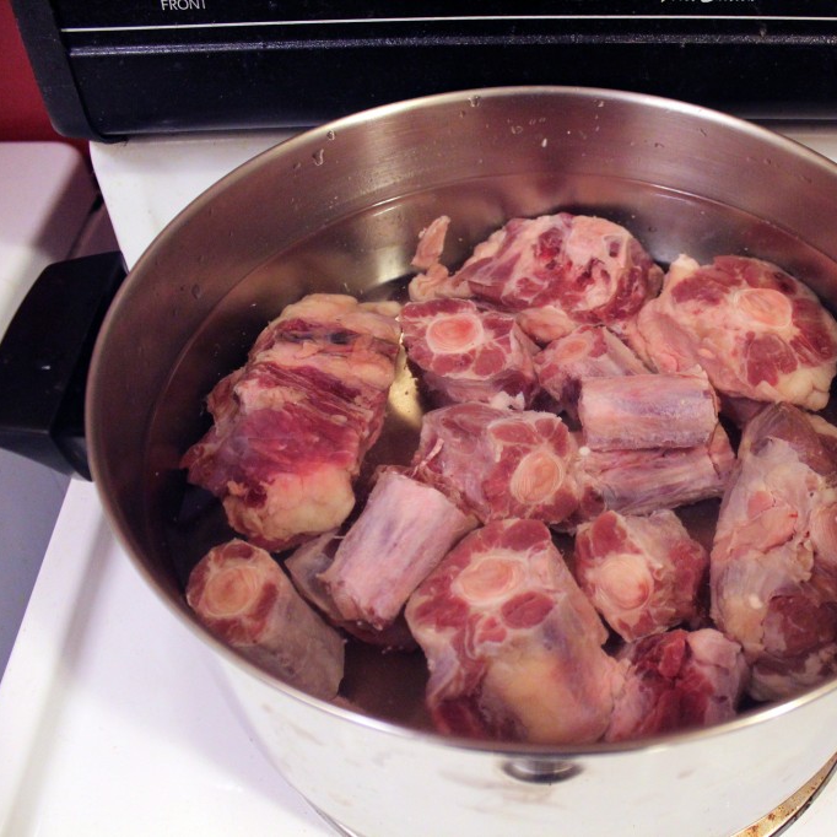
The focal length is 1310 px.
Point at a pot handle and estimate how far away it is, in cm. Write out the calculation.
Position in the image: (49, 363)
Endpoints: (21, 454), (85, 258)
Size in pixels = √((85 − 21)² + (454 − 258)²) = 206 px
Actual size ≈ 6.4 cm
Depth = focal length × actual size ÷ size in pixels = 1310 × 6.4 ÷ 206 = 40.7 cm
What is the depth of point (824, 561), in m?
0.451
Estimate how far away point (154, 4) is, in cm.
45.5
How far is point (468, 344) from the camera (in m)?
0.507
